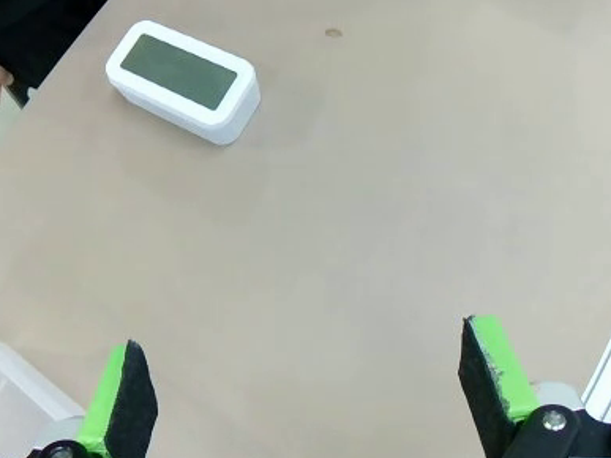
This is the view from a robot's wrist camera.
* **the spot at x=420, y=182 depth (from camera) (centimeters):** 48.7
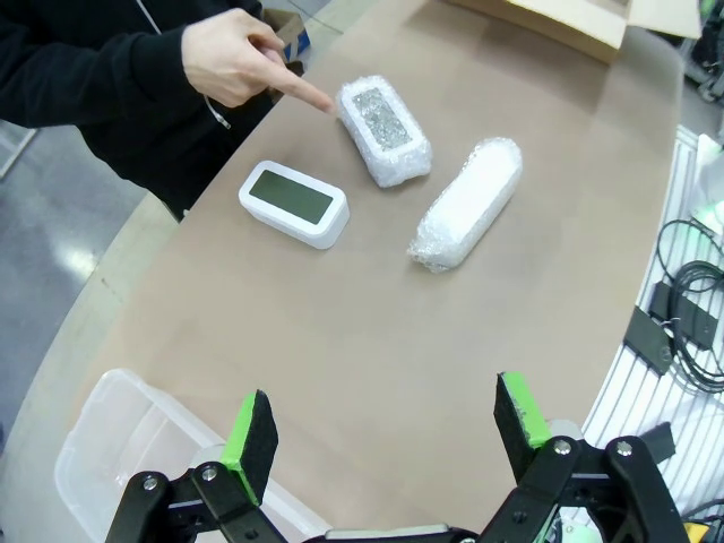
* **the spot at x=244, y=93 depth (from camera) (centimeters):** 34.6
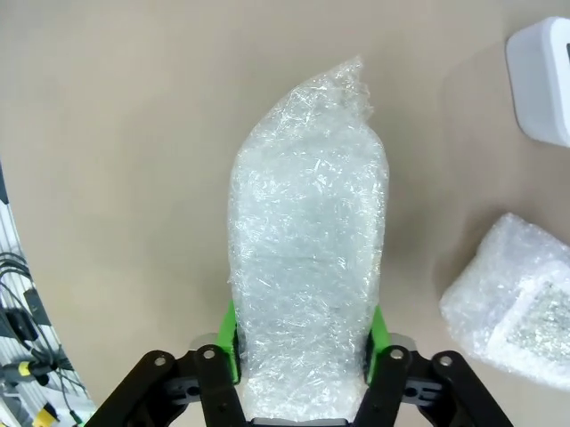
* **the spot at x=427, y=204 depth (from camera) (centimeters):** 17.4
